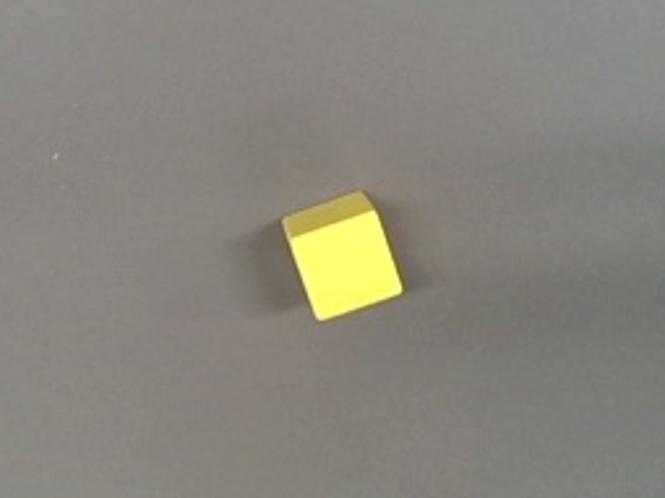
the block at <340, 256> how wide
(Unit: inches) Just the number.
2.0

